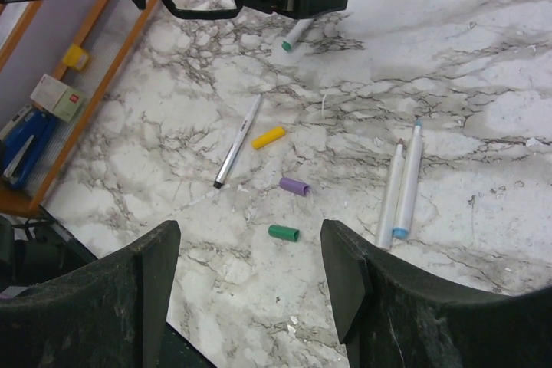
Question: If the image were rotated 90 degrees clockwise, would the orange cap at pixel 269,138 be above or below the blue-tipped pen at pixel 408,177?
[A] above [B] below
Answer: [A] above

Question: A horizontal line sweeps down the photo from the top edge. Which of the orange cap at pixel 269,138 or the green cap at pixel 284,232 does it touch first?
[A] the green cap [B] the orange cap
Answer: [B] the orange cap

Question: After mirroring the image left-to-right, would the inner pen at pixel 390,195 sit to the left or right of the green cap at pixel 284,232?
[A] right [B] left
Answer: [B] left

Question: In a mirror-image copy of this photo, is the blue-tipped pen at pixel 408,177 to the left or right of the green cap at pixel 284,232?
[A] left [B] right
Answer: [A] left

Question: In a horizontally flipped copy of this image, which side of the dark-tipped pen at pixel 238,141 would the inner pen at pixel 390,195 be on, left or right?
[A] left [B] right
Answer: [A] left

